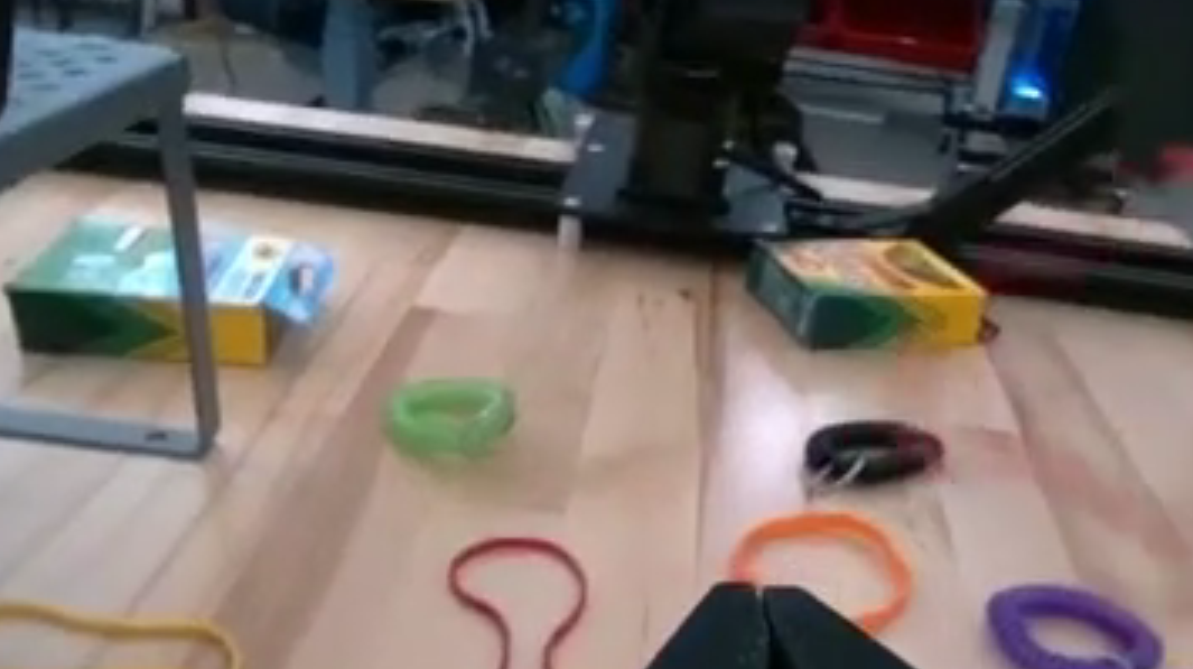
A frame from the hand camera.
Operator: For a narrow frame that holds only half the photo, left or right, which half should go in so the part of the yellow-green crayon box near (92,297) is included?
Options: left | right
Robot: left
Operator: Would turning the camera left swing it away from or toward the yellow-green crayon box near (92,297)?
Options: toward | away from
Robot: toward
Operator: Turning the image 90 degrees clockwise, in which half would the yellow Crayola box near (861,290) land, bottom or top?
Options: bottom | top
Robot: bottom
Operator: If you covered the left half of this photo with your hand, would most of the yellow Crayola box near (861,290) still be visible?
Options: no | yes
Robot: yes
